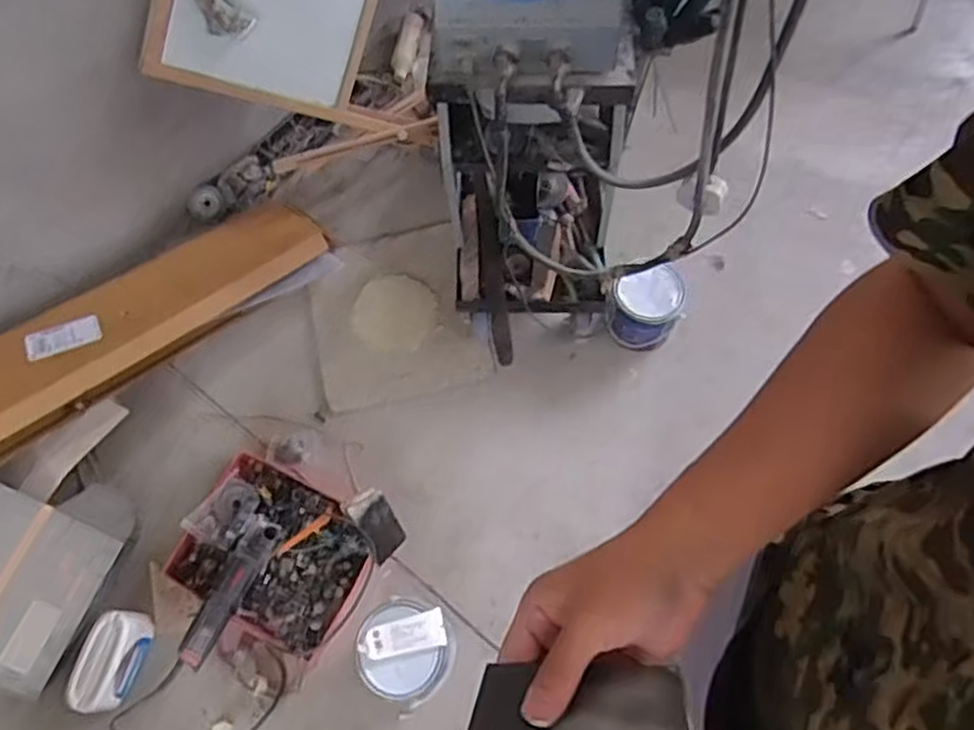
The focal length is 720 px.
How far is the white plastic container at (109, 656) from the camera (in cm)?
127.7
